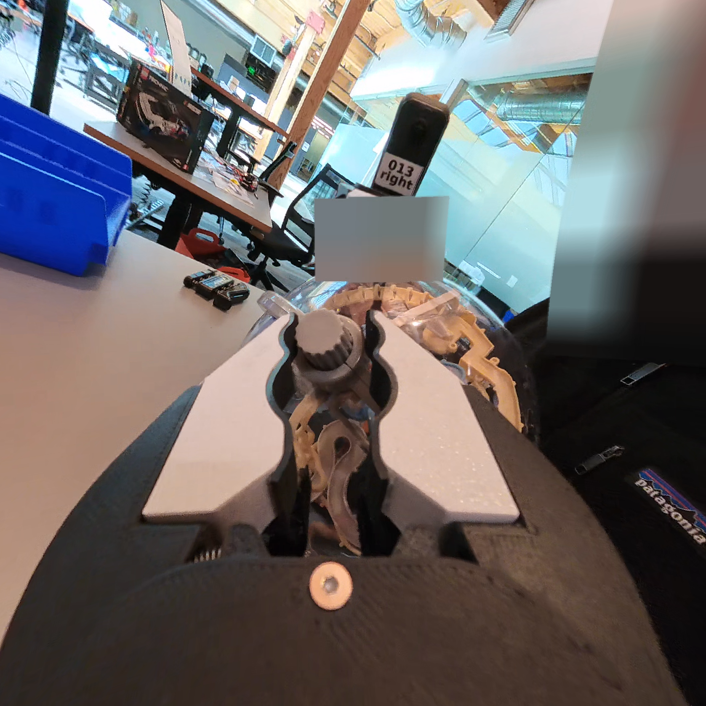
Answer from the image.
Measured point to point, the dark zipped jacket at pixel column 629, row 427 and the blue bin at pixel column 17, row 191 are 56 cm apart.
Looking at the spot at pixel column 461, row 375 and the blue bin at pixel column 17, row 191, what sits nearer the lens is the spot at pixel column 461, row 375.
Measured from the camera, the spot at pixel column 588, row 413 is 30 cm away.
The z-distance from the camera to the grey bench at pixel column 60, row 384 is 26 cm.
